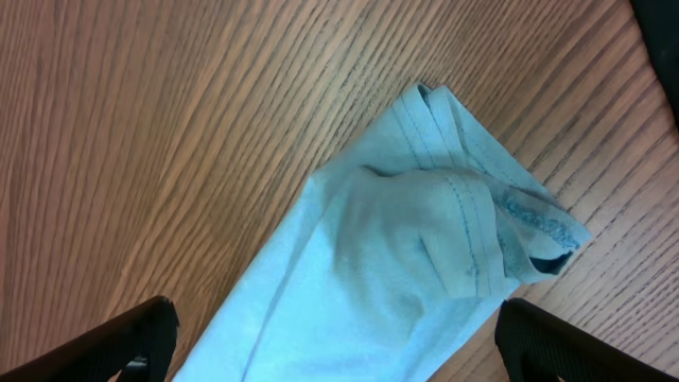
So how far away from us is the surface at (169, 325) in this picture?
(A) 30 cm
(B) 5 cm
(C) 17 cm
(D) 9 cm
D
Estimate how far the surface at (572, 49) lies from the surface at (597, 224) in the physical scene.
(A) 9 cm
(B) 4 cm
A
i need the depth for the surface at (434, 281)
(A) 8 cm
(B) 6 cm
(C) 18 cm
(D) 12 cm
C
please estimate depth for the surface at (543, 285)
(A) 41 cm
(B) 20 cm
B
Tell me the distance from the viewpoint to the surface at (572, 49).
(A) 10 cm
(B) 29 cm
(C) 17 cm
C
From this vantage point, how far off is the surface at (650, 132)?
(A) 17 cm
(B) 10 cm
A
